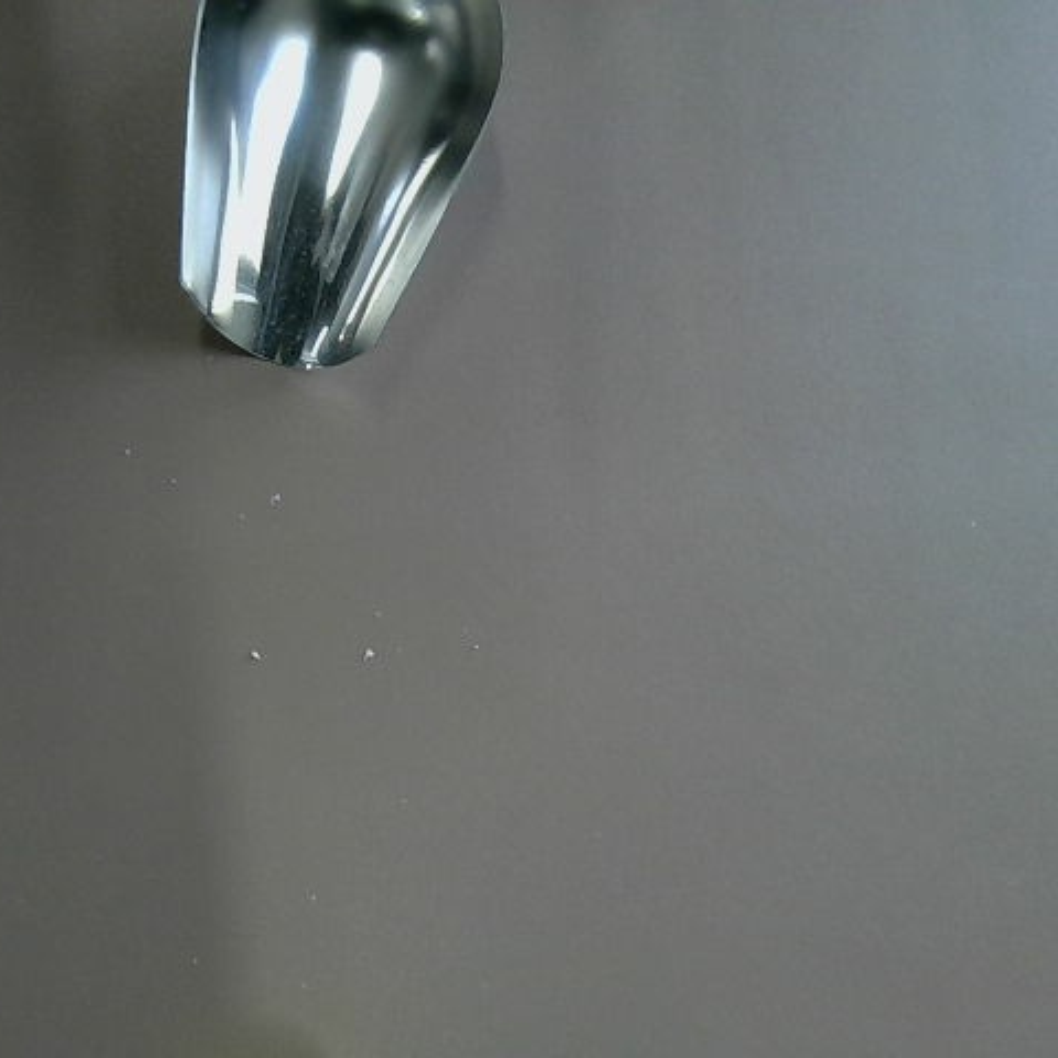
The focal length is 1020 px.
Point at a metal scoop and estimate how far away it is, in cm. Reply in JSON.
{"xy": [340, 166], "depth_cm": 33.5}
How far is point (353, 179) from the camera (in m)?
0.336
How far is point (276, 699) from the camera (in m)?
0.357
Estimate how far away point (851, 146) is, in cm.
36.5
